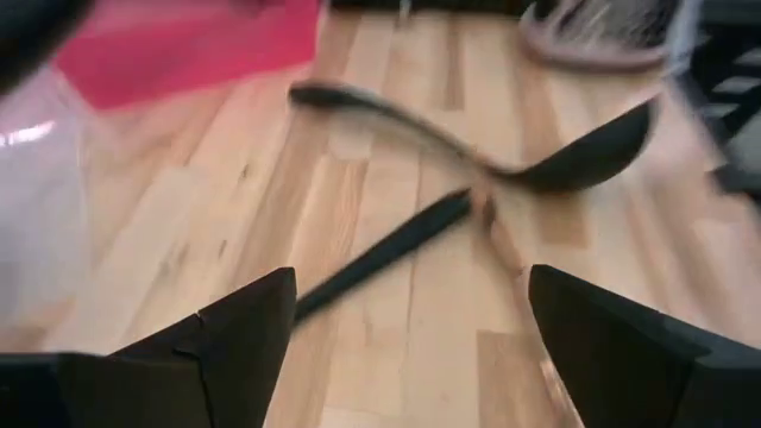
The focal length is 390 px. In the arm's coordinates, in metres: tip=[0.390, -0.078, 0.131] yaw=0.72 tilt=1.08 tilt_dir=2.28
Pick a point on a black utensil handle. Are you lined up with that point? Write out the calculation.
Black utensil handle: pixel (447, 212)
Going straight down, the gripper lands at: (396, 418)
Offset right in the picture ~ 0.040 m
Offset up in the picture ~ 0.139 m
Picture right, in the arm's axes = (cos(yaw), sin(yaw)) = (cos(0.72), sin(0.72)) = (0.752, 0.659)
Picture up, in the arm's axes = (-sin(yaw), cos(yaw)) = (-0.659, 0.752)
Move = offset right * picture right + offset up * picture up = 0.040 * (0.752, 0.659) + 0.139 * (-0.659, 0.752) = (-0.062, 0.131) m
Goal = tip + move = (0.390, -0.078) + (-0.062, 0.131) = (0.328, 0.053) m
Length of the move = sqrt((-0.062)**2 + 0.131**2) = 0.145 m
Lined up (within 0.02 m)? 0.145 >= 0.02, so no
